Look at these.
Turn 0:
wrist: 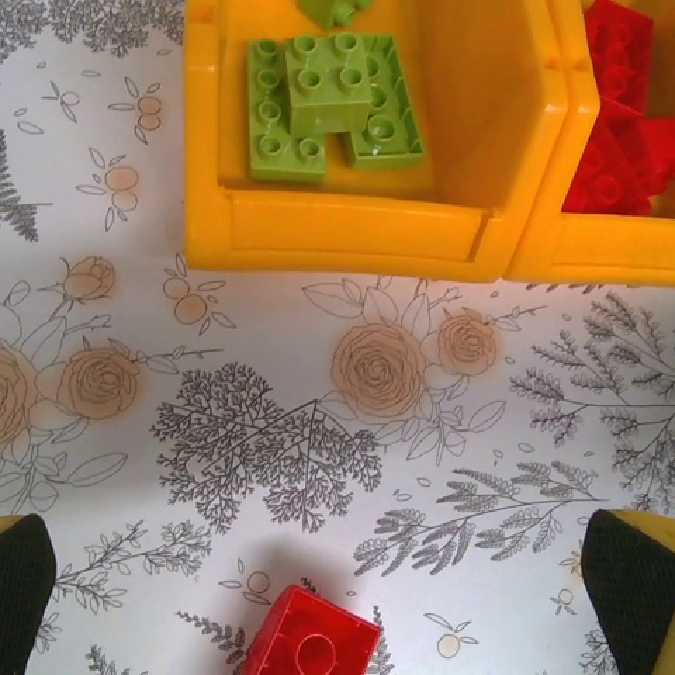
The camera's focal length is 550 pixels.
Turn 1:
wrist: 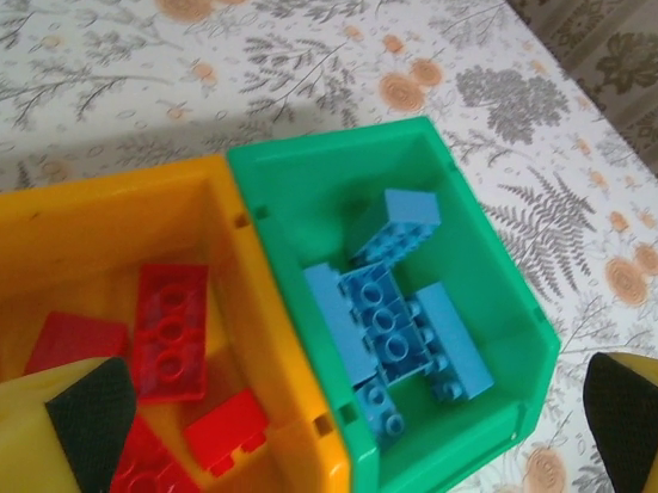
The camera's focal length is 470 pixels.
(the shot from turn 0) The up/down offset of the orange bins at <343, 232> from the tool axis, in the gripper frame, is 22 millimeters up.
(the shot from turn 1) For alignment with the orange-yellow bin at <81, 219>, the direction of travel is left.
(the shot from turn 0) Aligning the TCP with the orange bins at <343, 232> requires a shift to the right.
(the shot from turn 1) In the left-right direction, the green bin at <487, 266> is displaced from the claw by 70 millimeters to the right.
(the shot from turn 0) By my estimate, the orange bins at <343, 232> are 189 millimeters from the camera.
